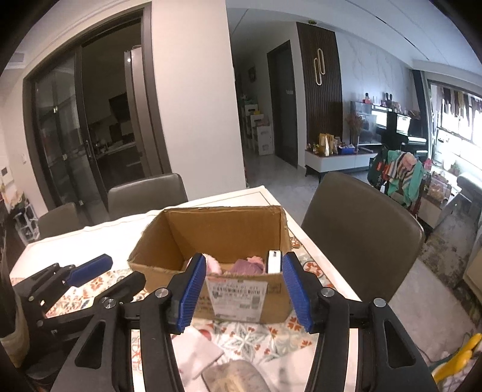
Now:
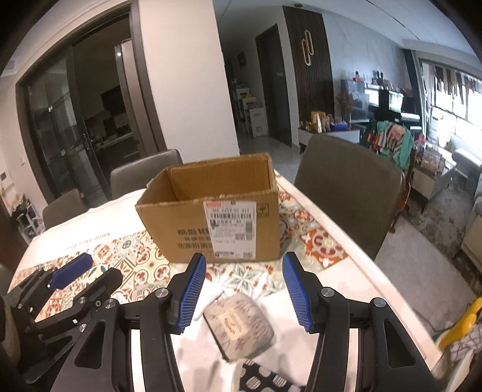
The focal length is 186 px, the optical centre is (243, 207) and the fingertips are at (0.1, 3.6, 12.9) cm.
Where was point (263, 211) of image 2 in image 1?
[274, 289]
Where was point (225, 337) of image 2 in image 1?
out of view
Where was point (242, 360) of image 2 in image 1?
out of view
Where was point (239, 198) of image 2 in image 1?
[248, 277]
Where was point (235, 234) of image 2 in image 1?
[239, 304]
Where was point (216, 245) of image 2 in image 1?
[218, 309]
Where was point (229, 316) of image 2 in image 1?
[229, 381]
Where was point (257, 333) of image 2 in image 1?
out of view
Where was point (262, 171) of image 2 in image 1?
[273, 225]
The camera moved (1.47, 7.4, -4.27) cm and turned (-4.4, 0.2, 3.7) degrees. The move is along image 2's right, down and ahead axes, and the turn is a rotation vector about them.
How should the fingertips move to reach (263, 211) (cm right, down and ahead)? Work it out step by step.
Match in image 1: (274, 289)
Lens distortion: too large to triangulate
Depth ~ 25.4 cm
Right of the camera = (x - centre x) * depth / focal length = (263 - 243) * 25.4 / 186 = 2.7 cm
Down from the camera = (y - centre y) * depth / focal length = (211 - 207) * 25.4 / 186 = 0.5 cm
Offset = (right, down, depth) - fingertips = (2.7, 0.5, 25.4) - (0.1, 3.6, 12.9) = (2.6, -3.1, 12.5) cm
Between the fingers? no
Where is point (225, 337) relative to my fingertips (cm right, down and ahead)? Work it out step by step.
Match in image 1: out of view, so can't triangulate
Depth ~ 20.9 cm
Right of the camera ~ -2.5 cm
Down from the camera ~ 17.7 cm
Offset = (right, down, depth) - fingertips = (-2.5, 17.7, 20.9) - (0.1, 3.6, 12.9) = (-2.6, 14.1, 8.0) cm
Between the fingers? no
